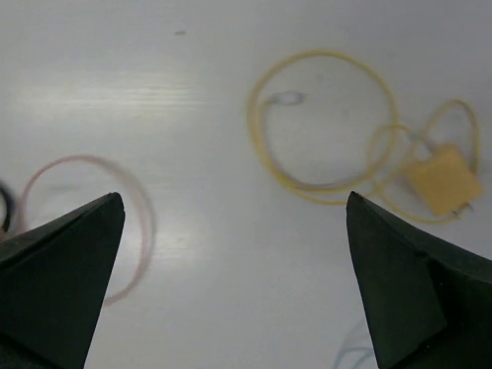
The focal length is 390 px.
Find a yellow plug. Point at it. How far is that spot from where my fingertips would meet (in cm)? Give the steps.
Where the fingertips would meet: pixel (232, 204), depth ≈ 14.9 cm
Yellow plug: pixel (443, 182), depth ≈ 30.8 cm
Forward = object depth - fingertip depth = 30.8 - 14.9 = 15.9 cm
Right of the fingertips ≈ 16.2 cm
Down from the fingertips ≈ 0.2 cm
Total distance = √(forward² + right² + down²) = √(15.9² + 16.2² + 0.2²) = 22.7 cm
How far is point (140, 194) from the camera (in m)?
0.346
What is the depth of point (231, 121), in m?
0.336
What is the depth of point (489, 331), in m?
0.061
